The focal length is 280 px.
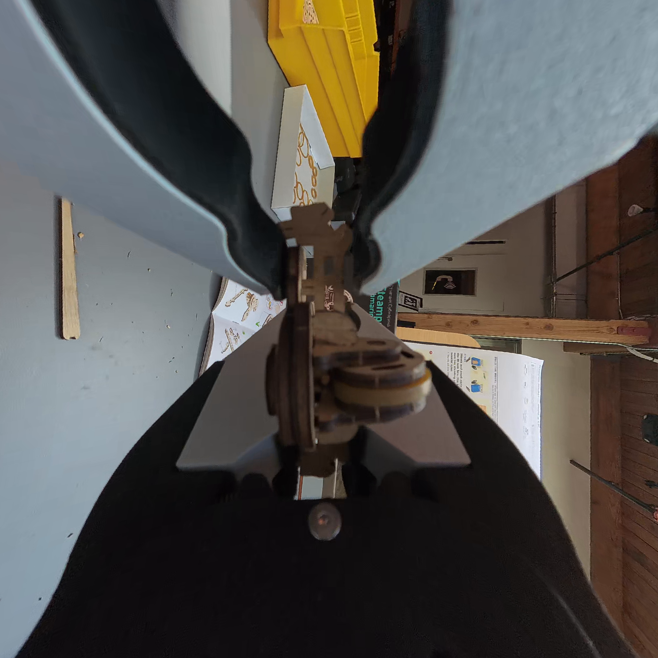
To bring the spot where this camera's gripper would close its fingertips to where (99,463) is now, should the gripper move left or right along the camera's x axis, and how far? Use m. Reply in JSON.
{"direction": "left", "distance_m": 0.150}

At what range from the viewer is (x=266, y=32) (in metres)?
0.345

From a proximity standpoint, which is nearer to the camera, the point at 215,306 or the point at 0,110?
the point at 0,110

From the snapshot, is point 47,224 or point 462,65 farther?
point 47,224

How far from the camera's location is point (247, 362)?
9.4 centimetres

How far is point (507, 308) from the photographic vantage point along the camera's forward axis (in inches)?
169.09

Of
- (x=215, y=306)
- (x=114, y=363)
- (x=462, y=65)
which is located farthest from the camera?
(x=215, y=306)

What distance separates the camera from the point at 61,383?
160 millimetres

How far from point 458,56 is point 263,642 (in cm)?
7.1

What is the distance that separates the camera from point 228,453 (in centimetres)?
6.5

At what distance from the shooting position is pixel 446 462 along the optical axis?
0.209 feet

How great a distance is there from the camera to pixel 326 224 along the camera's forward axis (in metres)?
0.076

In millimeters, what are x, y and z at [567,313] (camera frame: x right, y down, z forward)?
(3363, -216, 3901)

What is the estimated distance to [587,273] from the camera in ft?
12.389

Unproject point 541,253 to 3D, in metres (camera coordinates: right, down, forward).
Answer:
(3.263, -1.163, 4.229)

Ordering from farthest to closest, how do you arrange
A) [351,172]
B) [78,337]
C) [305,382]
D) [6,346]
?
1. [351,172]
2. [78,337]
3. [6,346]
4. [305,382]

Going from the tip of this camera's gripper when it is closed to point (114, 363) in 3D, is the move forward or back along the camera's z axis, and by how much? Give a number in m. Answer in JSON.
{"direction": "forward", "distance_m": 0.035}

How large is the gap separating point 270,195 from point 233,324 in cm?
19.3

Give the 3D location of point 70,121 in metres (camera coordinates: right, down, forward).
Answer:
(-0.029, -0.023, 0.031)

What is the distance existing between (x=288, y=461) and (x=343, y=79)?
495mm

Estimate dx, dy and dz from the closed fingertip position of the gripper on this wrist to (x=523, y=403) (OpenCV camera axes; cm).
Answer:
(41.1, 17.0, 42.9)

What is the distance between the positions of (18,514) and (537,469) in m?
0.808

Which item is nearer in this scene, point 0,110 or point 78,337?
point 0,110

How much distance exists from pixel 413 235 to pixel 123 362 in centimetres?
22.2

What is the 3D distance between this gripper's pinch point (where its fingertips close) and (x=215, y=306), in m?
0.168

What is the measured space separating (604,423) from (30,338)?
15.766 feet

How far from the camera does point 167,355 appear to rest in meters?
0.229
